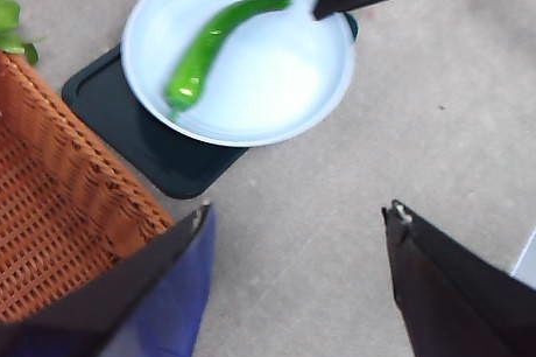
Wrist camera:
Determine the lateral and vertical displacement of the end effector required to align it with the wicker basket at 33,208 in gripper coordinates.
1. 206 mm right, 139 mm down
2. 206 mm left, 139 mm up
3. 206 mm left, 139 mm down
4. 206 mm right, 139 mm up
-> 3.
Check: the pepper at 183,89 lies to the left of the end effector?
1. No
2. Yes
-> 2.
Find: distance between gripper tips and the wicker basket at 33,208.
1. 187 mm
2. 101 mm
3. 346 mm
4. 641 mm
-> 3.
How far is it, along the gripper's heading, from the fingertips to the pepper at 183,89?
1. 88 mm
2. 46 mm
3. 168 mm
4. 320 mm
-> 4.
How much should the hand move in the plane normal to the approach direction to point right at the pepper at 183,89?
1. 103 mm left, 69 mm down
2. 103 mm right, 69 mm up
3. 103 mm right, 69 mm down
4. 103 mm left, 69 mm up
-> 1.
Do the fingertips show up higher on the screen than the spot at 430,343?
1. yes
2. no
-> 1.
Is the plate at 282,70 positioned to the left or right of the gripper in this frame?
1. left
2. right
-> 1.
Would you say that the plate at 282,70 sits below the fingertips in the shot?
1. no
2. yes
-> 1.
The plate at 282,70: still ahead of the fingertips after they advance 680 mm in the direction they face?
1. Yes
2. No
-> 2.
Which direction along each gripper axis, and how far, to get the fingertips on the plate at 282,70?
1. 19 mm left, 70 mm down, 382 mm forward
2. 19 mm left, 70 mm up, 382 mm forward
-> 1.
